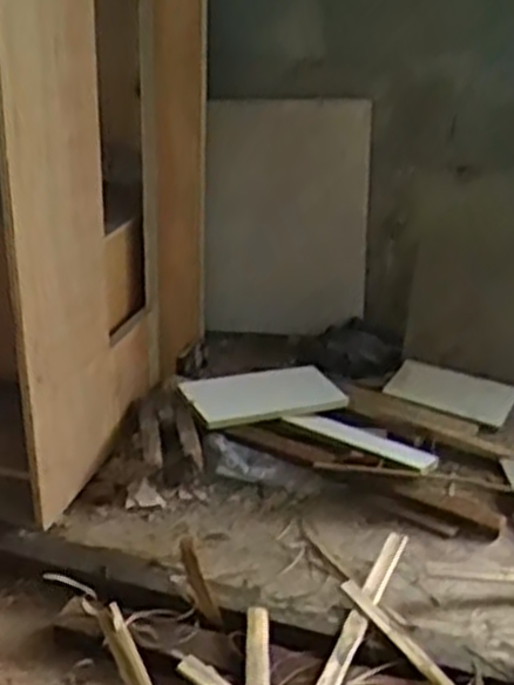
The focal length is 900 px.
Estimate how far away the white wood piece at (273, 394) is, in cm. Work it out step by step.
Edges: (193, 408), (340, 388)
True size ≈ 26.9 cm
Size in pixels = √((340 - 193)² + (408 - 388)²) = 148 px
Distance from the camera = focal length · true size / size in pixels = 900 · 26.9 / 148 = 163.6 cm
